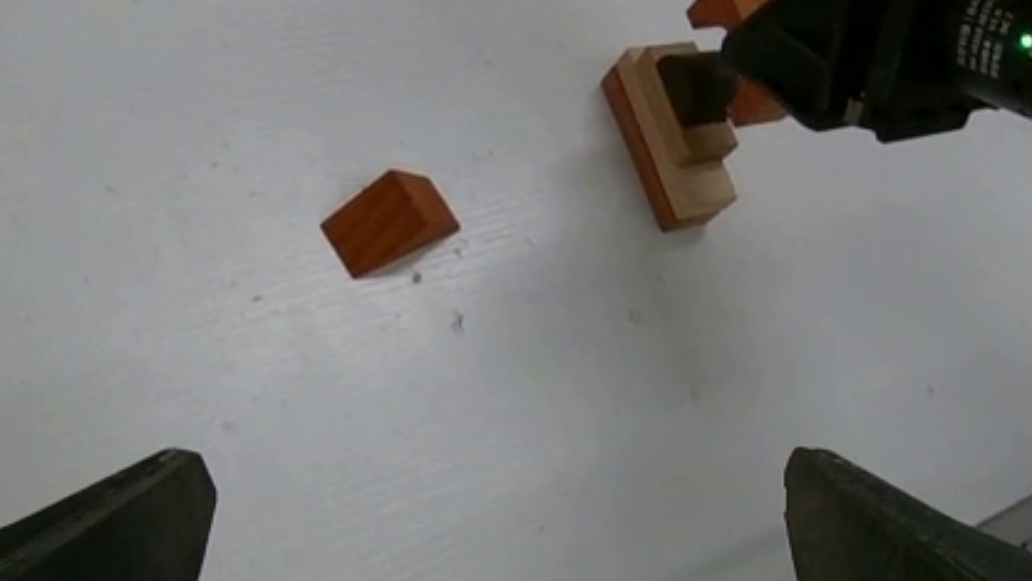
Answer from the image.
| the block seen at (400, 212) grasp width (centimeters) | 3 |
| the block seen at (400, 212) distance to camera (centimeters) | 41 |
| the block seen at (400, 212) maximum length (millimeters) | 53 |
